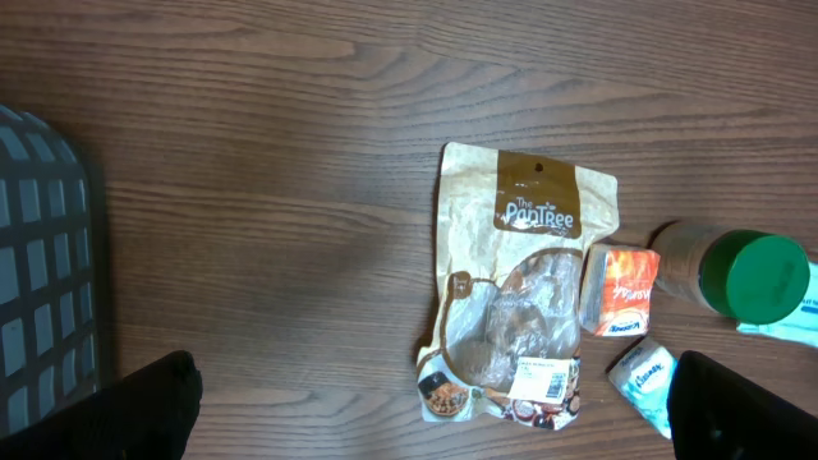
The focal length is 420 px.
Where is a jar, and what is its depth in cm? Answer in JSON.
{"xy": [736, 270], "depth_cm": 28.6}
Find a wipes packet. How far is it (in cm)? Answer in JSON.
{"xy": [796, 327], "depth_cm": 35.2}
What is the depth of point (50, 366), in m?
0.233
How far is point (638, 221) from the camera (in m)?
0.362
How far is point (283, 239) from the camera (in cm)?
32.9
